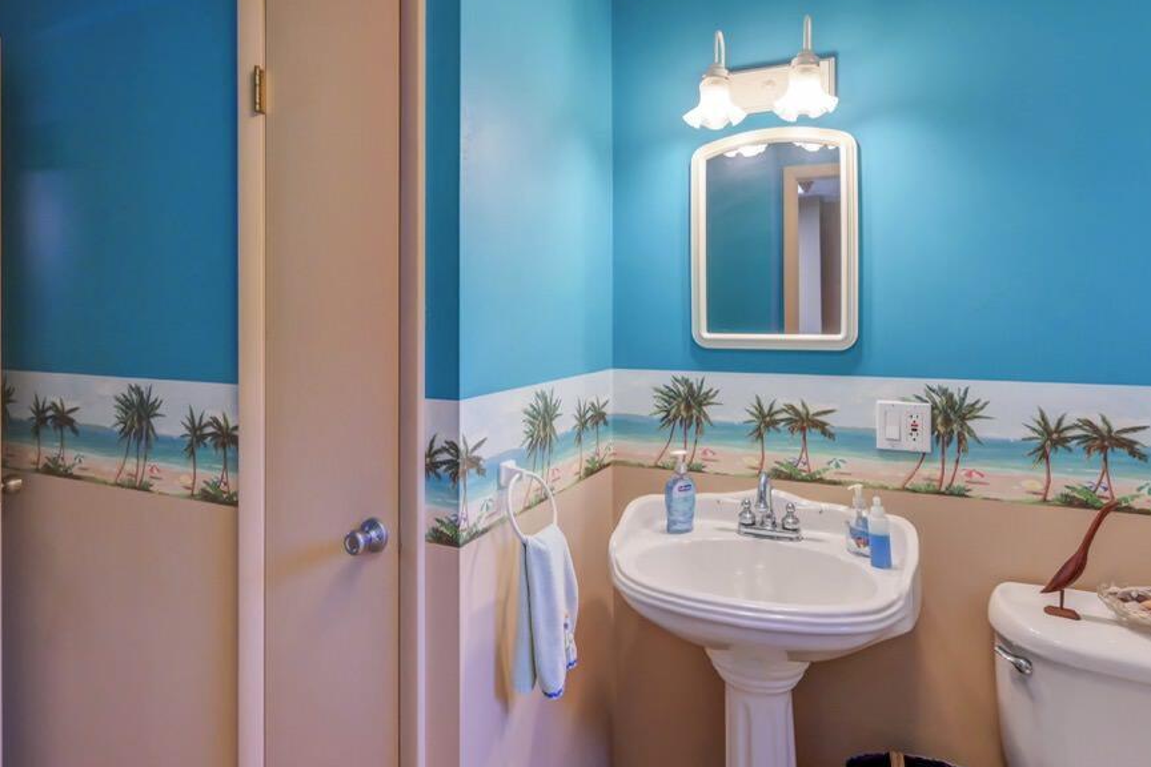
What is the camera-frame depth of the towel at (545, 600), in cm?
134.1
